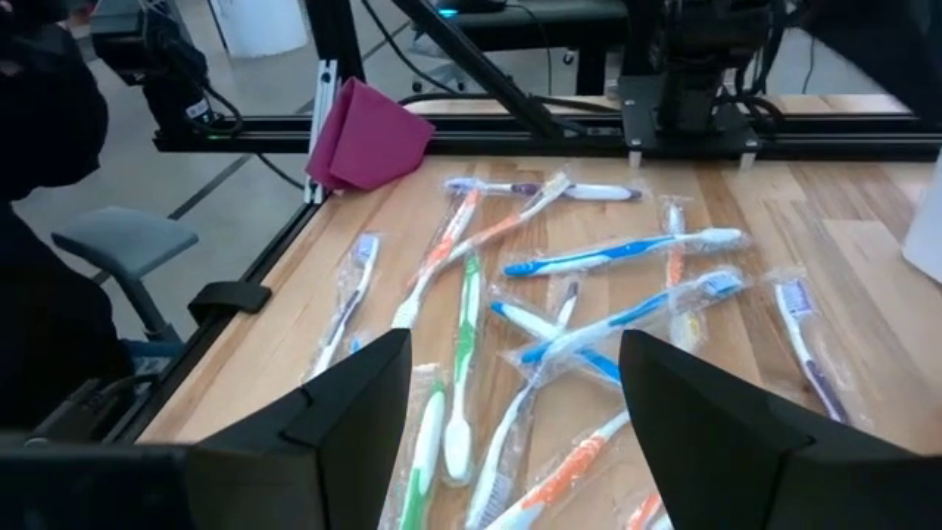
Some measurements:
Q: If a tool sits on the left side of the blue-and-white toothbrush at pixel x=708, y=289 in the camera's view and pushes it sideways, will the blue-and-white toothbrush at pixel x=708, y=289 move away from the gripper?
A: yes
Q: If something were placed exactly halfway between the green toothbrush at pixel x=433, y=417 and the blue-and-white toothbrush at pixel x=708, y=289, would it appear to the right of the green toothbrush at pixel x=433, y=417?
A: yes
